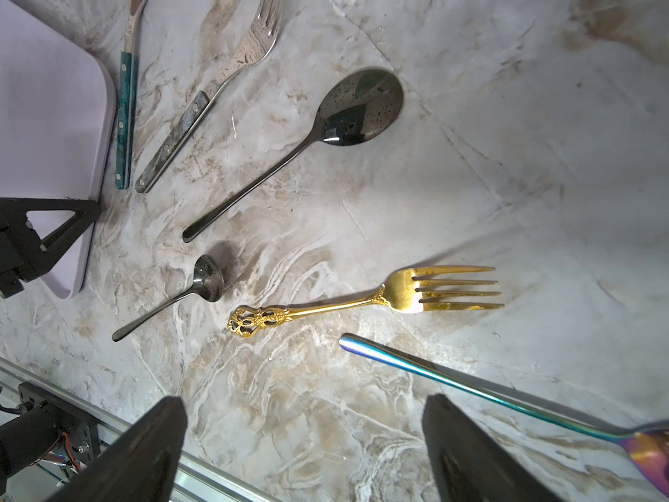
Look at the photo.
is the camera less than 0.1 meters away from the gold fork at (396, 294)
no
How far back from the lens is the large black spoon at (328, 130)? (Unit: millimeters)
188
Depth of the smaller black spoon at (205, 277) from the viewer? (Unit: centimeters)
22.2
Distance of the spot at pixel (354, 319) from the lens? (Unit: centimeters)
20.5
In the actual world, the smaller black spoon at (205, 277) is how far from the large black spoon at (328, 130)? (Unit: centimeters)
14.3
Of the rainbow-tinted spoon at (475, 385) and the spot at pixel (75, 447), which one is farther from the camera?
spot at pixel (75, 447)
